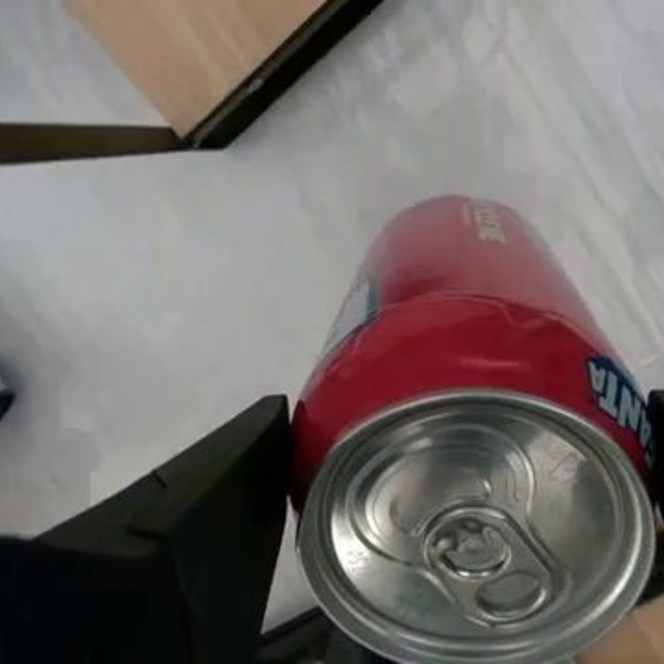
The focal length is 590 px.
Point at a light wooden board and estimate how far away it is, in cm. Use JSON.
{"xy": [187, 47], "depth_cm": 21.3}
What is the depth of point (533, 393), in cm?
8.4
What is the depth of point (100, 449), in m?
0.31
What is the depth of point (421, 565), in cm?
9.0
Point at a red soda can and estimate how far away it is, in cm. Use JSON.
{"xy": [474, 460], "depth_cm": 8.6}
